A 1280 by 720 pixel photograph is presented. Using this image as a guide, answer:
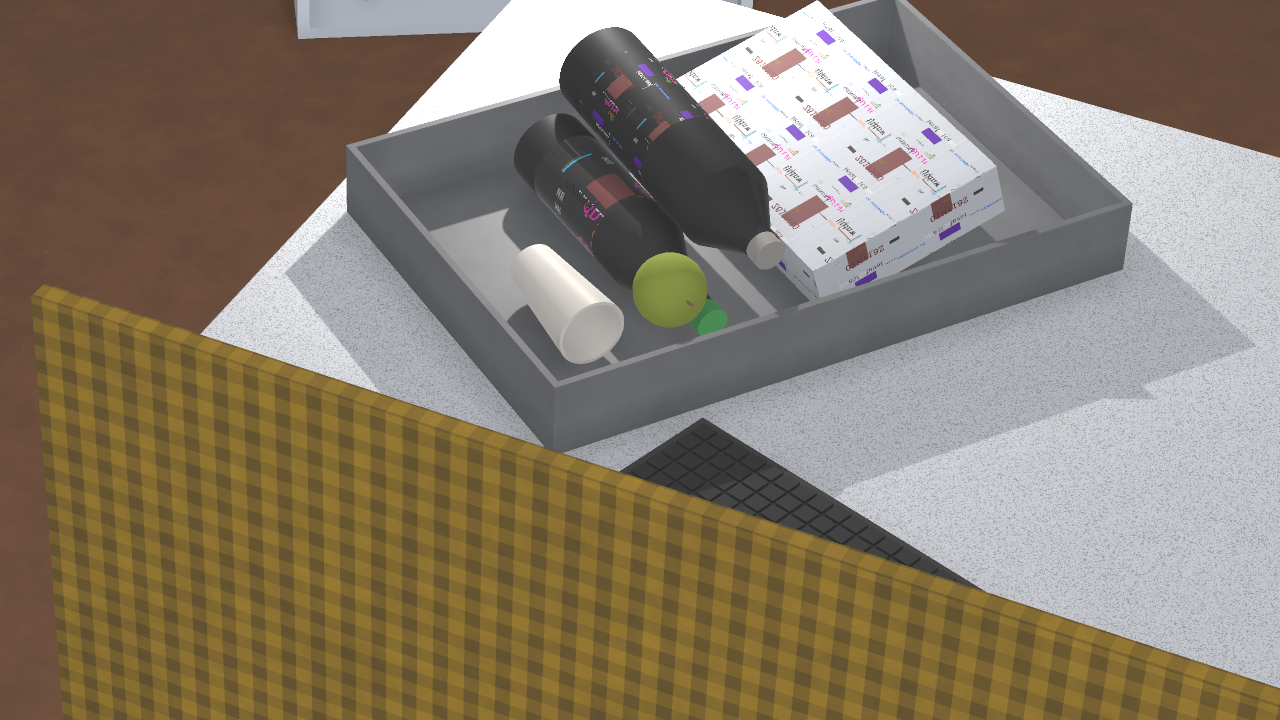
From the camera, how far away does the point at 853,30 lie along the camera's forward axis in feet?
11.943

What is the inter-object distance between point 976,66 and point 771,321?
458mm

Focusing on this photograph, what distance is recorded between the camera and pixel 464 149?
346.9 cm

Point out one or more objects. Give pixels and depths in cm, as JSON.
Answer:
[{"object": "cup", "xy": [567, 304], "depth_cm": 324.7}]

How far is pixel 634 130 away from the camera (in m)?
3.352

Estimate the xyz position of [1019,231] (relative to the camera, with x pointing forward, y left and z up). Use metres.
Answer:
(3.461, -0.354, 0.120)

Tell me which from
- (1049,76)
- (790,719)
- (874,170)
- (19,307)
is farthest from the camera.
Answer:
(1049,76)

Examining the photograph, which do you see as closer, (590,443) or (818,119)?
(590,443)

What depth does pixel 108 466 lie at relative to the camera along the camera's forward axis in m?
3.077

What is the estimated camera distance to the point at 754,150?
135.06 inches

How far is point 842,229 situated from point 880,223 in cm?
3.5

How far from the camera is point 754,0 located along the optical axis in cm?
530.3

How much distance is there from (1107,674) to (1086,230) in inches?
28.69

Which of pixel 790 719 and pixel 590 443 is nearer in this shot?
pixel 790 719

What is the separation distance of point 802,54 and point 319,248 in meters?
0.497

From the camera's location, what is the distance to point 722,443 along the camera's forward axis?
3175 mm

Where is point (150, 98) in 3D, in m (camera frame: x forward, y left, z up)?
(5.046, 0.666, 0.356)

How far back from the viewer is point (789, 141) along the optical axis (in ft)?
11.250
